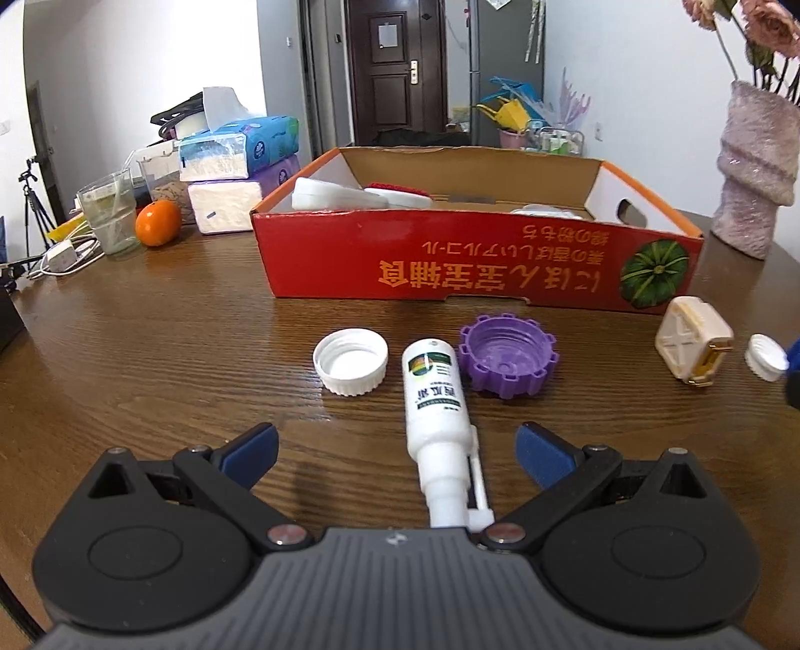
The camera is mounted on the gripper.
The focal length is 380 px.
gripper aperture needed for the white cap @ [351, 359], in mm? Approximately 41 millimeters.
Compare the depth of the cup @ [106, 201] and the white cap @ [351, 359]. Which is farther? That would be the cup.
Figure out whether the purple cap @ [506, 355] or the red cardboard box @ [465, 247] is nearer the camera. The closer one is the purple cap.
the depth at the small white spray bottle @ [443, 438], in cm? 14.5 centimeters from the camera.
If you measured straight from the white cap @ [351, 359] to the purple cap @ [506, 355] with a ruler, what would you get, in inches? I get 3.4 inches.
